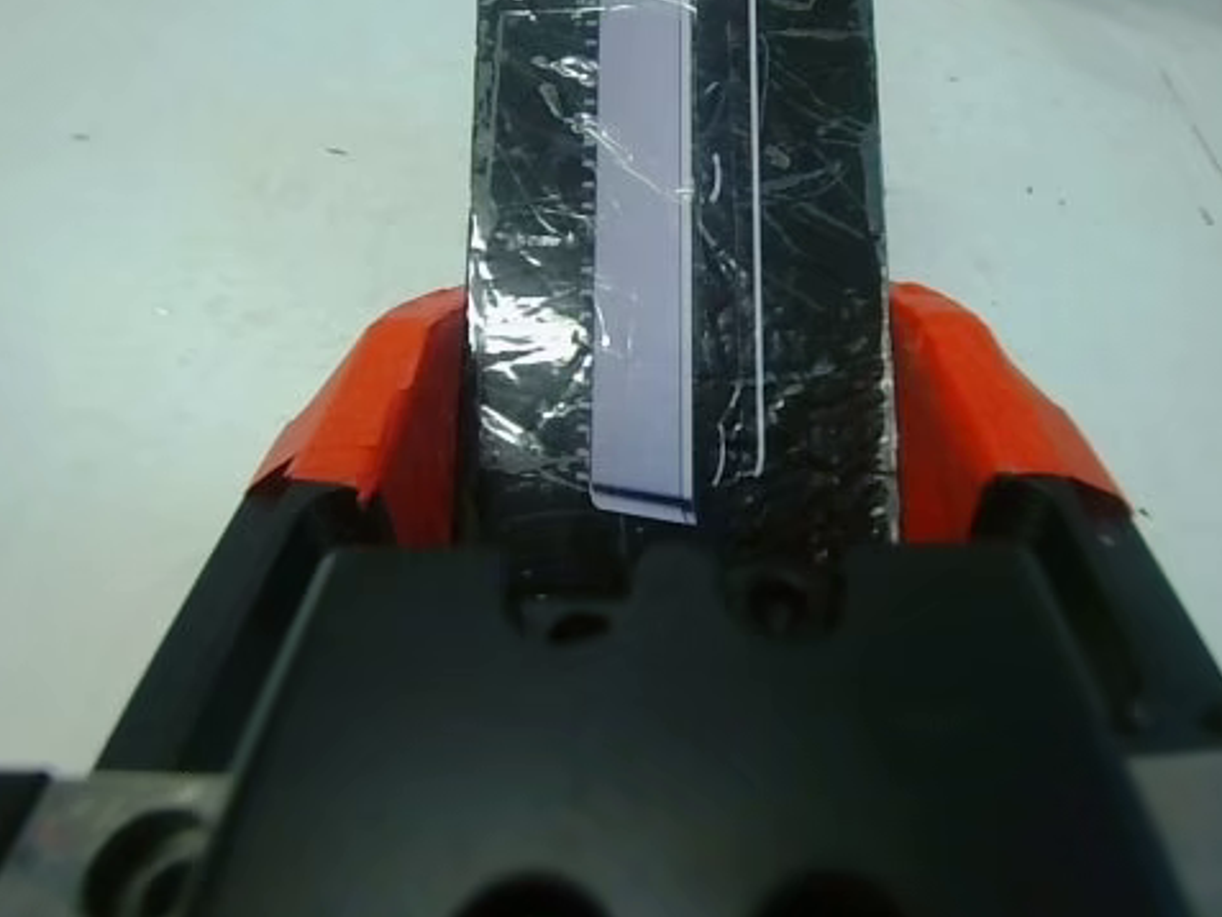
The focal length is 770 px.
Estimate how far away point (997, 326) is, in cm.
18.7
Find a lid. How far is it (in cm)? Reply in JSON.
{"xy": [672, 116], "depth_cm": 11.3}
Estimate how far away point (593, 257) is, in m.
0.109
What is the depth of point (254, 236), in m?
0.151
